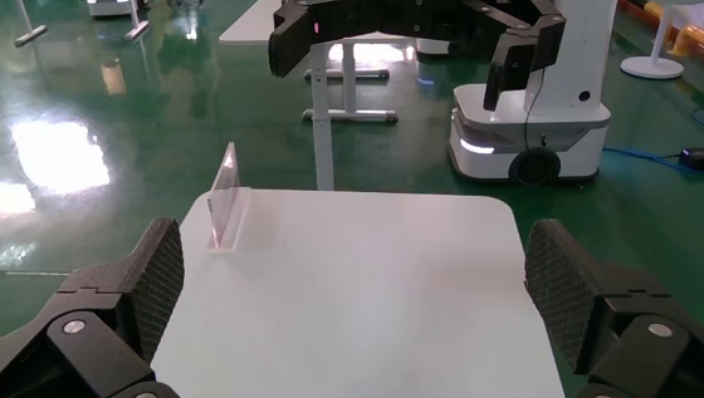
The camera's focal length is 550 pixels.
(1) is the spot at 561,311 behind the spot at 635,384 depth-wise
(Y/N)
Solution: Y
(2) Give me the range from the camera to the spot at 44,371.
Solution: about 9.9 centimeters
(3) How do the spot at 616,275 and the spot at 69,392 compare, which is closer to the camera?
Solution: the spot at 69,392
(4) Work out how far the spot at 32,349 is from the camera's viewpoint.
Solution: about 10.0 centimeters
